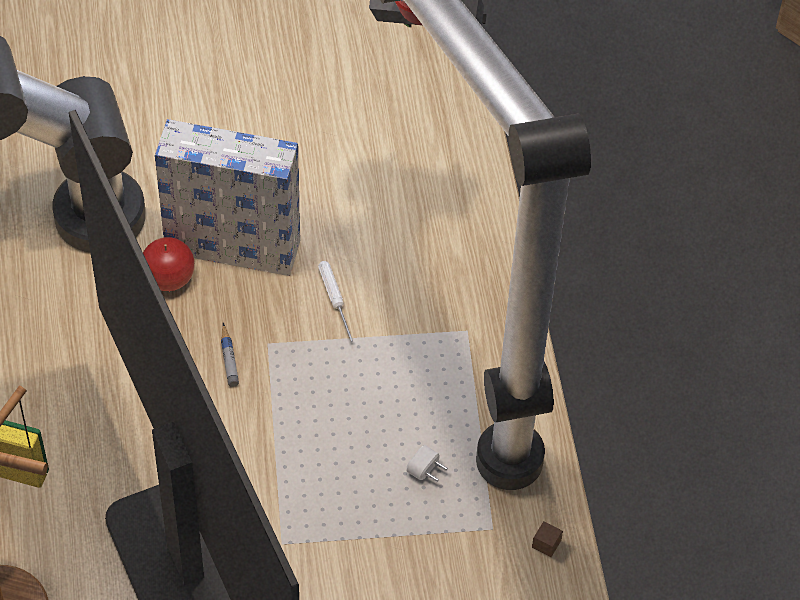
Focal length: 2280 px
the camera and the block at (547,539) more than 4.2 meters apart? No
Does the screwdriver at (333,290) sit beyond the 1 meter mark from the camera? Yes
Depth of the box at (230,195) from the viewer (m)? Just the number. 2.78
